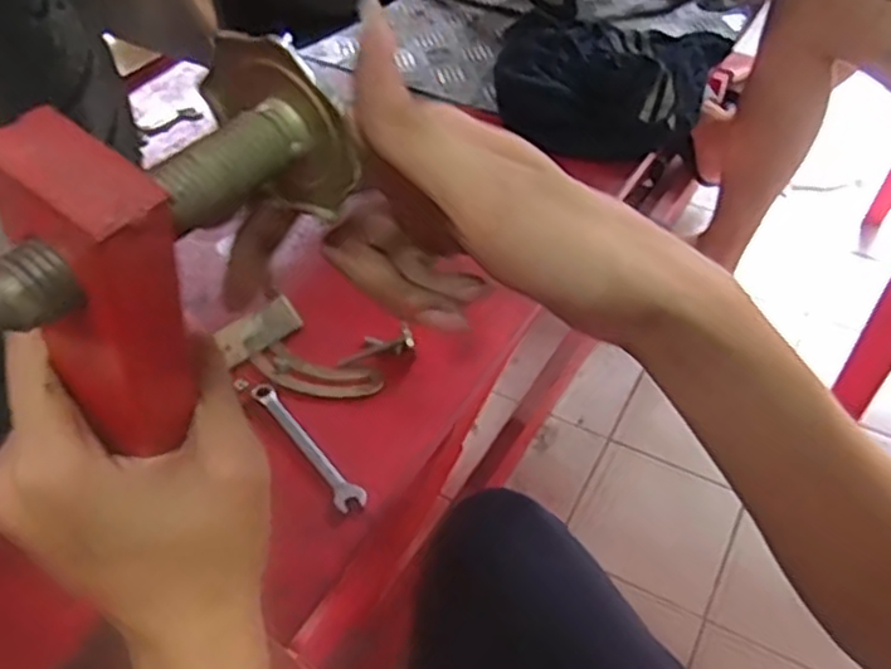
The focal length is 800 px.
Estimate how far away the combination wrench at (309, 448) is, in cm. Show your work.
Edge pixels: (252, 387), (362, 509)
Real size across the view ≈ 11.8 cm
Size in the image = √((362 - 252)² + (509 - 387)²) = 164 px
Distance from the camera = focal length · real size / size in the image = 800 · 11.8 / 164 = 57.6 cm
